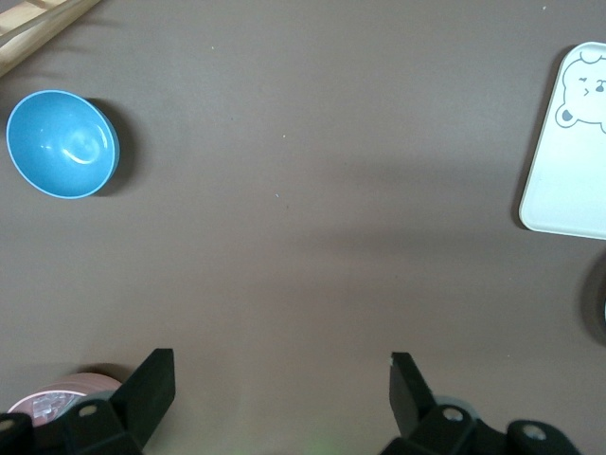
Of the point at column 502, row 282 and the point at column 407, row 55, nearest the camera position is the point at column 407, row 55.
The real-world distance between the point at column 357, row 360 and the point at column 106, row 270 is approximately 43 cm.
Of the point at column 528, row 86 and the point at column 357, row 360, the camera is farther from the point at column 357, row 360.
